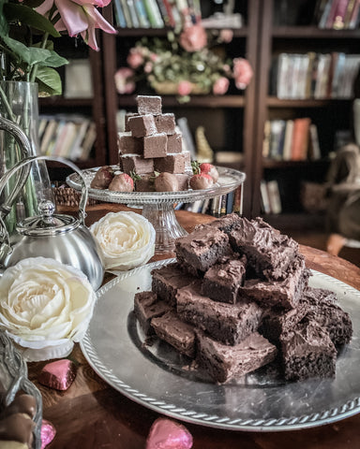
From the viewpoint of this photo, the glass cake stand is 3.0 ft away.
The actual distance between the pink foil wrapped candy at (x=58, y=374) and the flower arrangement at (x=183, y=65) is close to 4.2 ft.
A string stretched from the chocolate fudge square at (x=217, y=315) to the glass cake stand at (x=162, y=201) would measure 1.0 ft.
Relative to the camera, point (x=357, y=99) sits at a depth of 6.1 ft.
